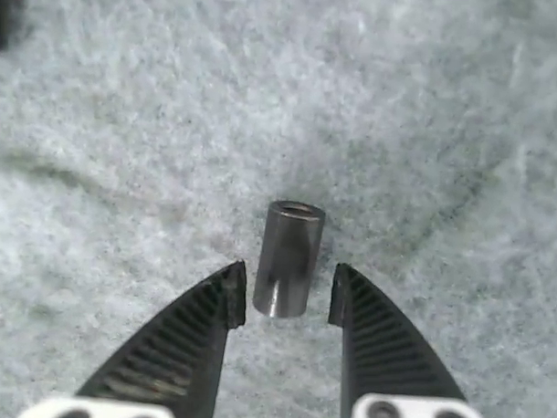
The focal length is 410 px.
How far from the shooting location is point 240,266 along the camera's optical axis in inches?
4.94

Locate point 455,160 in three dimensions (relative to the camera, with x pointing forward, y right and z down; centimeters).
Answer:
(13.9, 5.9, -1.6)

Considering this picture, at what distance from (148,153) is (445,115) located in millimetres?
99

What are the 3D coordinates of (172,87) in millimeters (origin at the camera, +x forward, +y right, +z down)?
(132, -34, -39)

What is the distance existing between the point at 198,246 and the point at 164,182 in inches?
1.01

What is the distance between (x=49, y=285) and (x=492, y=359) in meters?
0.169

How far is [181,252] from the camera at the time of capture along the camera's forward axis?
0.486 ft

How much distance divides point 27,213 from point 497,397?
7.50 inches

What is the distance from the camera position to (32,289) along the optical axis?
0.496 ft

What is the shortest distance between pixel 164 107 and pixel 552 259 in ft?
0.478

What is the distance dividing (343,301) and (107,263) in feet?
0.285

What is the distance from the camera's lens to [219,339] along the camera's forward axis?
0.105 m

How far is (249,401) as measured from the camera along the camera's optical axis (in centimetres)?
16.6

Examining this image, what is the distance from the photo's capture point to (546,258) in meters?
0.150

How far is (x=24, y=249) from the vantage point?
0.481ft

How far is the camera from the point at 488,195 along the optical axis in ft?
0.468

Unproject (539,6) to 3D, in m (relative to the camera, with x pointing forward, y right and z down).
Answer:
(0.125, 0.079, -0.061)

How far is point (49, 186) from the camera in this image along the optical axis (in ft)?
0.461
